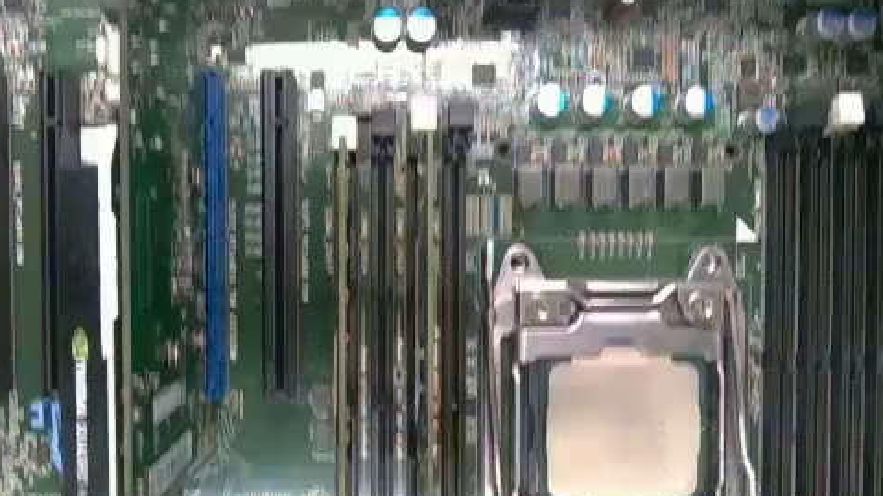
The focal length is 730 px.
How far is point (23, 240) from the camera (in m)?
0.206
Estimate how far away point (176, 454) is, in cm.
16.8
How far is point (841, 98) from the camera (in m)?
0.192
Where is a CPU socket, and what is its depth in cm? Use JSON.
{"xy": [623, 472], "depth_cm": 20.5}
